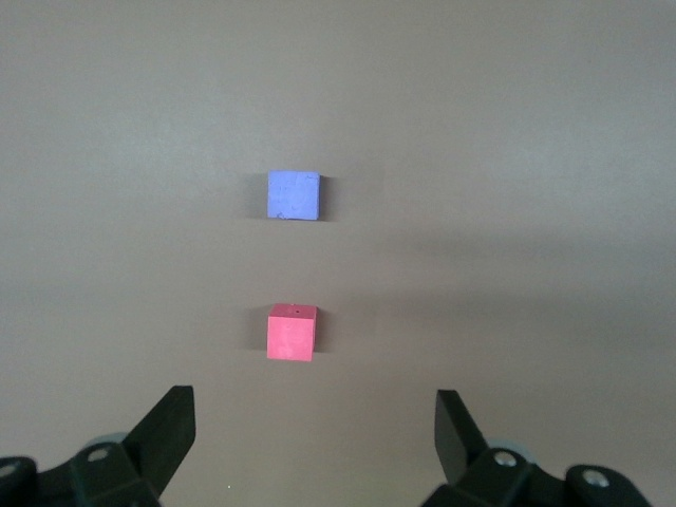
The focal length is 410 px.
Question: If the arm jogs its gripper a bit to the right in the camera image, does that move it toward or away from the pinkish-red cube at (290, 333)?
Answer: away from

Question: If a banner gradually covered the image from the top down, which of the pinkish-red cube at (290, 333) or the purple cube at (294, 195) would be hidden first?
Answer: the purple cube

